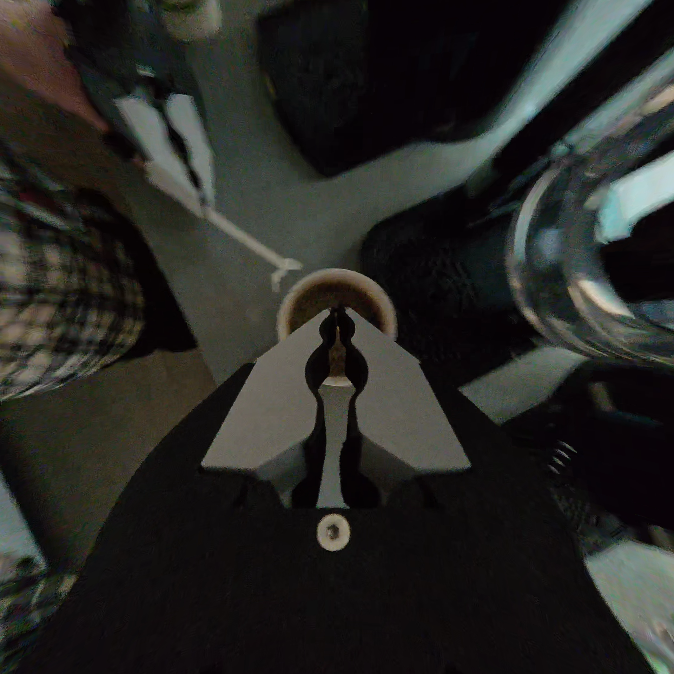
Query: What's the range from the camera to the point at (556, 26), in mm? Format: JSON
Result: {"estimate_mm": 219}
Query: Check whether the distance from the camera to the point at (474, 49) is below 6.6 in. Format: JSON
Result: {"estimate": false}
